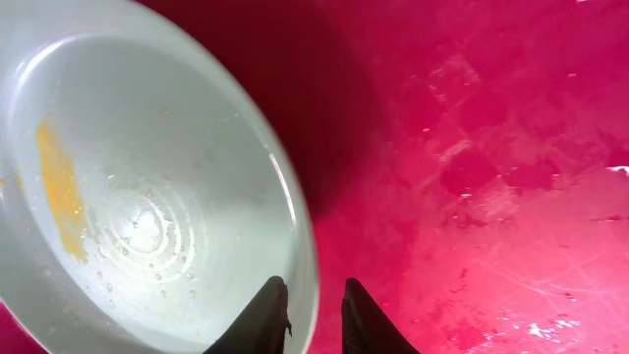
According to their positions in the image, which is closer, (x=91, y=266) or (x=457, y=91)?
(x=457, y=91)

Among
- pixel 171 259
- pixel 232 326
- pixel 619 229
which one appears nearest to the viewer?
pixel 232 326

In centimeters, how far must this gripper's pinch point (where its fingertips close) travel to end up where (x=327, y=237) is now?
3.4

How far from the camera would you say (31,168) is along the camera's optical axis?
13.5 centimetres

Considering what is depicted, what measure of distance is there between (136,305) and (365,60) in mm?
140

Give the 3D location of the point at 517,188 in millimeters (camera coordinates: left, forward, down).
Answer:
(-65, 101, 4)

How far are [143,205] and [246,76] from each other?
0.203 ft

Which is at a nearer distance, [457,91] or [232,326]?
[232,326]

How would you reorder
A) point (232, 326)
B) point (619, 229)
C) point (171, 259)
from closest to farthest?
point (232, 326)
point (619, 229)
point (171, 259)

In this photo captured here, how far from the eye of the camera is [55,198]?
0.136 metres

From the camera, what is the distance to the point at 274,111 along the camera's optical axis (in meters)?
0.119

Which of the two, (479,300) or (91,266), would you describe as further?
(91,266)

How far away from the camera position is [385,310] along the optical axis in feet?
0.420

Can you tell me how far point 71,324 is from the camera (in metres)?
0.152

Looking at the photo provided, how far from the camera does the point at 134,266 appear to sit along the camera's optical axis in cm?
13.2

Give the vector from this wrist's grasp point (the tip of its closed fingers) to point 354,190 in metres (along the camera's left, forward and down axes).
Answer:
(-0.016, 0.023, -0.030)

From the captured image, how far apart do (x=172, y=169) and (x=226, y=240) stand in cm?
3.1

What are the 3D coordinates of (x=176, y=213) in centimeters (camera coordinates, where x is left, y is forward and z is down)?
(4.9, 11.6, 1.4)

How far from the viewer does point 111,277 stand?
0.140 meters

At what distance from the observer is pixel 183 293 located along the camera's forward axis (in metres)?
0.128

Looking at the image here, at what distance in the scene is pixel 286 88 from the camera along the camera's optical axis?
0.376 ft

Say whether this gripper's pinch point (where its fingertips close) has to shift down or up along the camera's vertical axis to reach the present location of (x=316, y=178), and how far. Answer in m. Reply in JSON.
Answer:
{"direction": "up", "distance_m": 0.034}

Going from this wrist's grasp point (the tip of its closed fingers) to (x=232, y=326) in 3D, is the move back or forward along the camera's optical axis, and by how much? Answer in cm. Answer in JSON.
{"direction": "back", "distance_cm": 3.1}

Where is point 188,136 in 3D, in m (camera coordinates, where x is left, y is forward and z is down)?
(0.041, 0.105, -0.013)

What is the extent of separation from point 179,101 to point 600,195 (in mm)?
132

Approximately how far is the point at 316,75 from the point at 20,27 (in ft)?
0.412

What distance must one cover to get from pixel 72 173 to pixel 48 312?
0.076m
